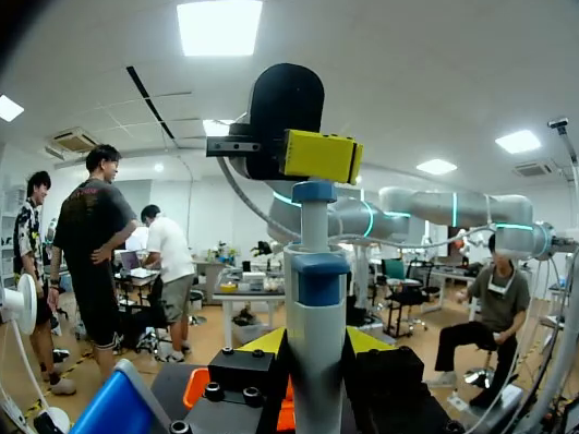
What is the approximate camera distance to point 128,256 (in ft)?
6.980

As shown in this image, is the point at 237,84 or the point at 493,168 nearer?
the point at 237,84

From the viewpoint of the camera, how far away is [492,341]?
3.451ft

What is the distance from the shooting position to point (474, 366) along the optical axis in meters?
1.338

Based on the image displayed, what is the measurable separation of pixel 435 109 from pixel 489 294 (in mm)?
1999

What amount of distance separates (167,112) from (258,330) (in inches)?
108.82

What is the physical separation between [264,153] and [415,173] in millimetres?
5126

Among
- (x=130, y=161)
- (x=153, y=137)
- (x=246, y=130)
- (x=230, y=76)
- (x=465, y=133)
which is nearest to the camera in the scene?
(x=246, y=130)

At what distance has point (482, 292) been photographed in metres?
1.241

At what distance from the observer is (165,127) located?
8.896 feet

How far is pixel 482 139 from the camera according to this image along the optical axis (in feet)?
7.450

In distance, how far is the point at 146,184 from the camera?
483.1 centimetres

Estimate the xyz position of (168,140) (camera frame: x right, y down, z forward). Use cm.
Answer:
(-189.4, -123.0, 312.5)

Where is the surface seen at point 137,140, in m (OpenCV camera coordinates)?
(-2.417, -1.274, 2.962)

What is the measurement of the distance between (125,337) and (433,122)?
4313mm

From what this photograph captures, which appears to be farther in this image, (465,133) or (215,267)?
(215,267)

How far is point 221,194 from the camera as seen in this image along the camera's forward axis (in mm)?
5133

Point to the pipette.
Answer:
[315, 297]
